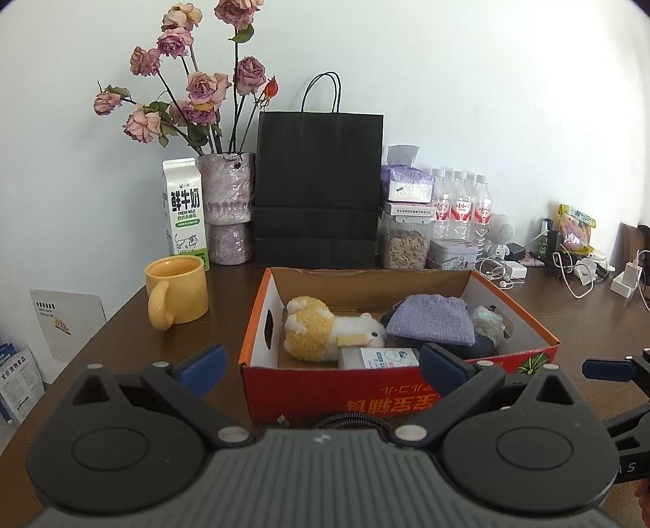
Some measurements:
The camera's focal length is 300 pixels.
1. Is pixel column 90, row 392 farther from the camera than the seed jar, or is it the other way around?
the seed jar
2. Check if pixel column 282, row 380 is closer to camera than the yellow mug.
yes
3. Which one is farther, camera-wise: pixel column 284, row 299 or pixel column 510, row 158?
pixel column 510, row 158
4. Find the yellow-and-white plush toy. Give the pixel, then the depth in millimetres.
column 321, row 335, 321 millimetres
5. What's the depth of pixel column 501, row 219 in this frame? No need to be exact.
689 millimetres
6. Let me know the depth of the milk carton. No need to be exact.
542 millimetres
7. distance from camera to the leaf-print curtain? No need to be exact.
This photo doesn't show any leaf-print curtain.
